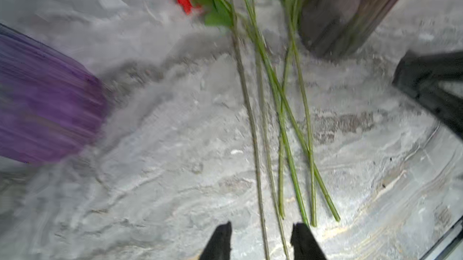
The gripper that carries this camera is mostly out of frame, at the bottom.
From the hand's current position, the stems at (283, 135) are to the right.
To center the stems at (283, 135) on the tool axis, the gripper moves 30 mm to the right and 86 mm down.
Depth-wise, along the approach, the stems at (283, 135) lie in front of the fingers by 215 mm.
